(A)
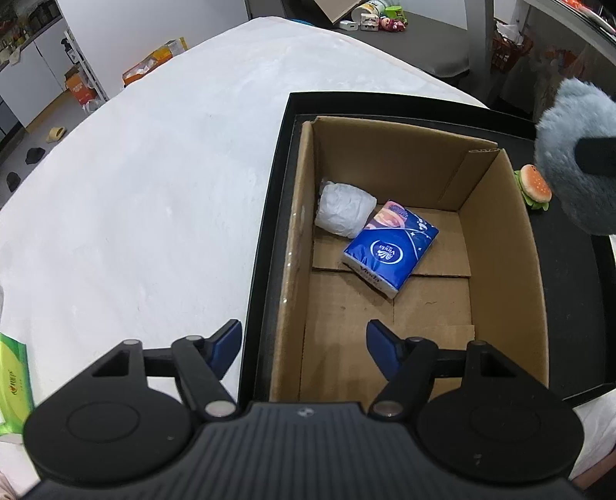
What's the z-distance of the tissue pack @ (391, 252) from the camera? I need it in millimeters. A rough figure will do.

206

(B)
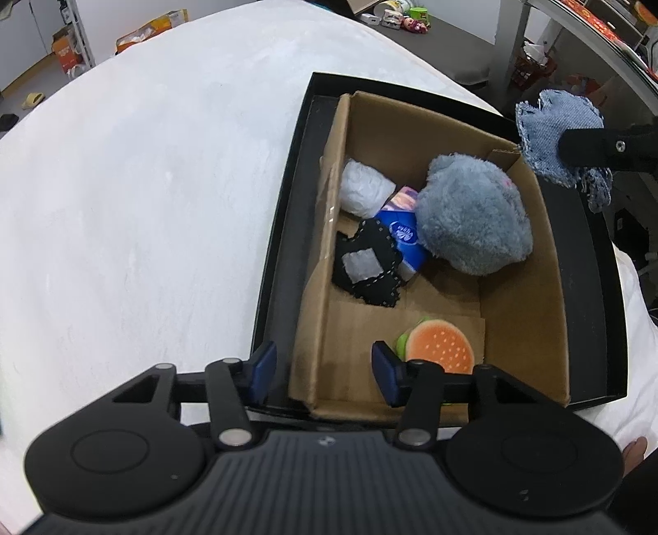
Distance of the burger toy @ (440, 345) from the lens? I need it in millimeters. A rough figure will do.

182

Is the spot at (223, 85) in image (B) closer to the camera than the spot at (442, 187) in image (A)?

no

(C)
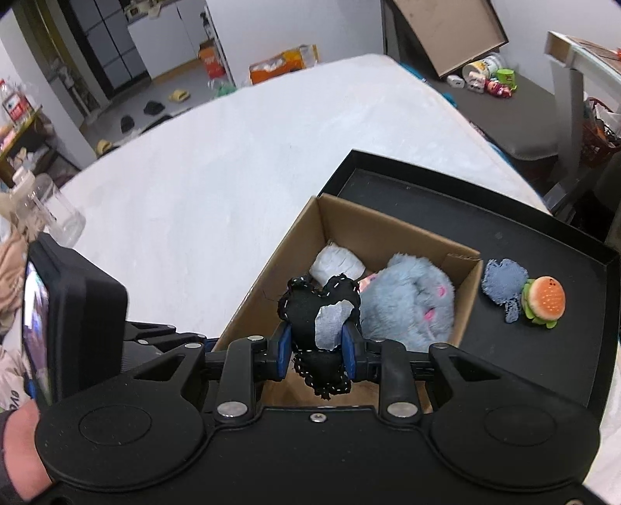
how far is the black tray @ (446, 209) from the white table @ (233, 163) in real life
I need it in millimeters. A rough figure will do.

341

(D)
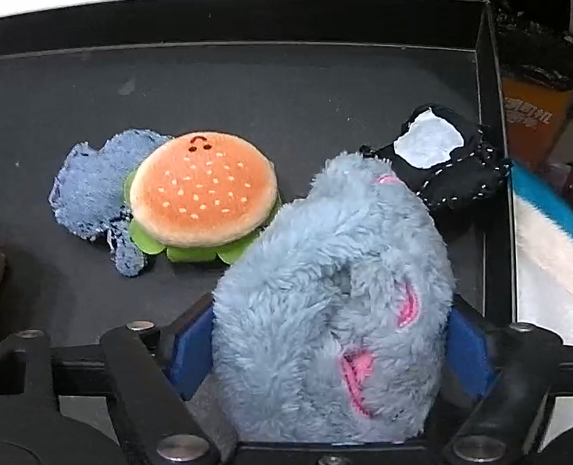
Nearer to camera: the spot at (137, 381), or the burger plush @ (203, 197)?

spot at (137, 381)

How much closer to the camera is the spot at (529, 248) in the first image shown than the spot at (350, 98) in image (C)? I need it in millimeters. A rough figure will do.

366

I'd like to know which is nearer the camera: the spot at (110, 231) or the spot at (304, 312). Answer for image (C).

spot at (304, 312)

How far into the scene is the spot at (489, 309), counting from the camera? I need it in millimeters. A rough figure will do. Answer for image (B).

224

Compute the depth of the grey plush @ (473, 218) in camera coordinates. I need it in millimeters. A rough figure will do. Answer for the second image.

167

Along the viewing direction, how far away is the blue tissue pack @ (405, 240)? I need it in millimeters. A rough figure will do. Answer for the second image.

216

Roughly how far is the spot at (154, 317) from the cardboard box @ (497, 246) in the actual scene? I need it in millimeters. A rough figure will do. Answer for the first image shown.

294

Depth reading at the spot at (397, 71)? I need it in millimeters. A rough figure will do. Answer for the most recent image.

237

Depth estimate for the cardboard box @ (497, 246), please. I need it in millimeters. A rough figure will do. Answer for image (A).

177

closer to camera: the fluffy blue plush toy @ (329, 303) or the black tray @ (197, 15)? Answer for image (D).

fluffy blue plush toy

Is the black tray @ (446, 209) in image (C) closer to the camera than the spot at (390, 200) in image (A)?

no

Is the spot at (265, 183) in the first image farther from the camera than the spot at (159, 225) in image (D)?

yes

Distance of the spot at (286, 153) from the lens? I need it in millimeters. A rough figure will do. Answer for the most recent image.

227

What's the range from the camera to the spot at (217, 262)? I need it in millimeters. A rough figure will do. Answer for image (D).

212

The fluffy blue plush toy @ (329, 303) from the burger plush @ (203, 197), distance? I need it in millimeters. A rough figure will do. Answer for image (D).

85

